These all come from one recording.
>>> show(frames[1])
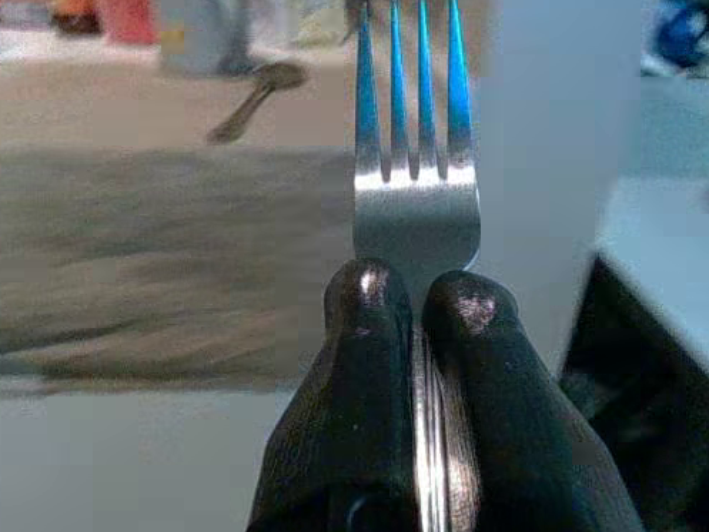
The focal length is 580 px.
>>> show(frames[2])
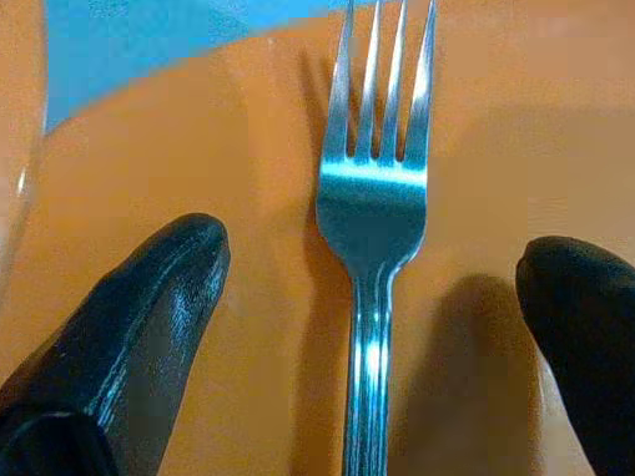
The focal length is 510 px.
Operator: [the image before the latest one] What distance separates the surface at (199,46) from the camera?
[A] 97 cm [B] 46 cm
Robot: B
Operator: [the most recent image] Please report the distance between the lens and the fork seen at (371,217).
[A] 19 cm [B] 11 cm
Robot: B
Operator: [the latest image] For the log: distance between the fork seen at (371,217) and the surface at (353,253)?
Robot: 1 cm.
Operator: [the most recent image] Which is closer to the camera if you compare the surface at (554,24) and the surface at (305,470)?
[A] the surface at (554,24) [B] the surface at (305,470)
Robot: B
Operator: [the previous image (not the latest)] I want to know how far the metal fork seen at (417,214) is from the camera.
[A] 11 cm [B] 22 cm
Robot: A
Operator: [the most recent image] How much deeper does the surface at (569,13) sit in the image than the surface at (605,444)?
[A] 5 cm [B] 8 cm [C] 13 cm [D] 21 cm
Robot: A
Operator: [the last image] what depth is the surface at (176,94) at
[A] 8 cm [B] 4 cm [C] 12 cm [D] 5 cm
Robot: C
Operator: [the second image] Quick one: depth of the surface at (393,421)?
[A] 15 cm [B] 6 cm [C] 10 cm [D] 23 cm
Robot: C
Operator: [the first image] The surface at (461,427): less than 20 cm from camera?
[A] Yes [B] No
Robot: A
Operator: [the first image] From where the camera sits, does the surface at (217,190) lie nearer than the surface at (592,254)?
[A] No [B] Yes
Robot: B
